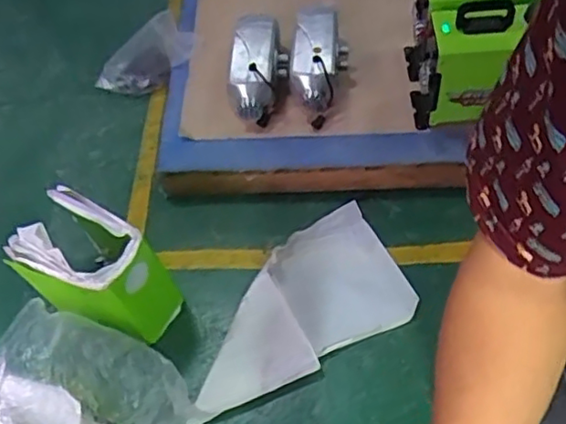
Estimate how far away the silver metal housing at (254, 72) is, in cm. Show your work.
Endpoints: (269, 16), (256, 125)
Physical size: about 28.9 cm
Size in pixels = sqrt((269 - 256)^2 + (125 - 16)^2) = 110 px
Focal length: about 630 px
Distance = focal length * physical size / size in pixels = 630 * 28.9 / 110 = 165.5 cm
